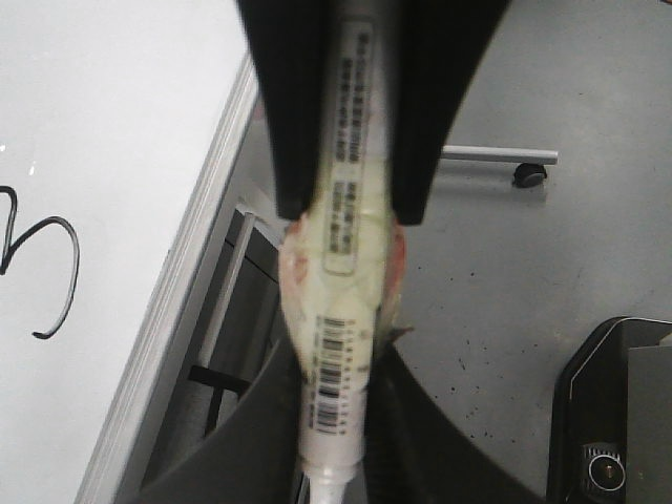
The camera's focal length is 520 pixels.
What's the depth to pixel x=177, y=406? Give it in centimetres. roughly 38.6cm
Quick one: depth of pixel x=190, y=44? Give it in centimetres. roughly 34.0cm
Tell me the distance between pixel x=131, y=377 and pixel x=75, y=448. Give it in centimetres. roughly 4.3cm
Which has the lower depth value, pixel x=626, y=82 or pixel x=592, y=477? pixel x=592, y=477
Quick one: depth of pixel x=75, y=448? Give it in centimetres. roughly 27.1cm
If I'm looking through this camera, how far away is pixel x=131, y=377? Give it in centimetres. roughly 29.2cm
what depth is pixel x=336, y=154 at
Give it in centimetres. roughly 8.8cm
